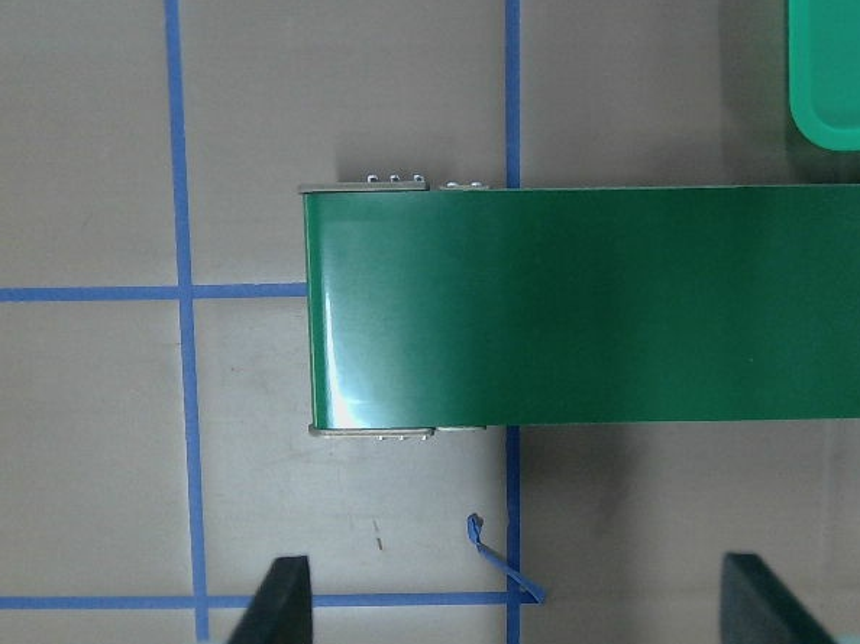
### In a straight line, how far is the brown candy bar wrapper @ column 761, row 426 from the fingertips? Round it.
The camera can't see the brown candy bar wrapper from here.

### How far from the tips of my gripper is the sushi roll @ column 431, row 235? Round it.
I can't see the sushi roll here.

